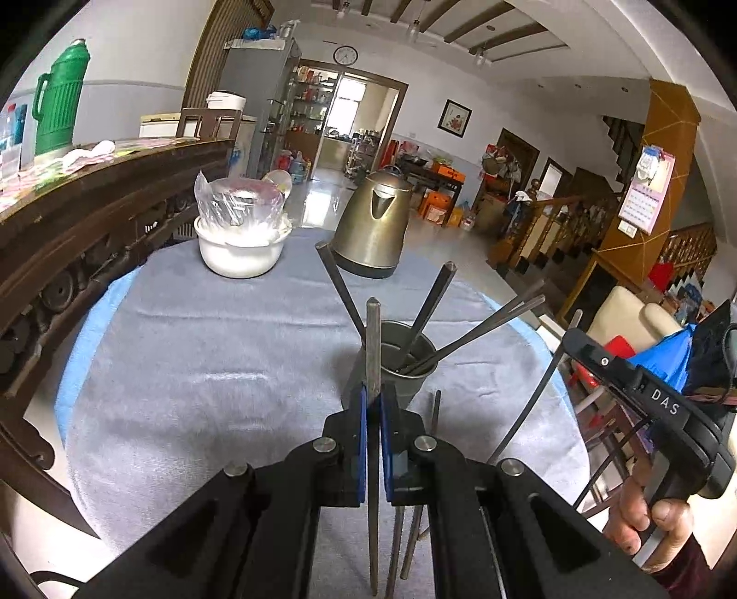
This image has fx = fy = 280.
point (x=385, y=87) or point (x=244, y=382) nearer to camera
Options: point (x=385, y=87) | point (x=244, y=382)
point (x=244, y=382)
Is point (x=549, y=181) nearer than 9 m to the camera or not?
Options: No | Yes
Yes
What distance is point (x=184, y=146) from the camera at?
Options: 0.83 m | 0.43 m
0.43 m
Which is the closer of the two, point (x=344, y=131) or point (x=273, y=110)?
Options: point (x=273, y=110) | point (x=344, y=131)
point (x=273, y=110)
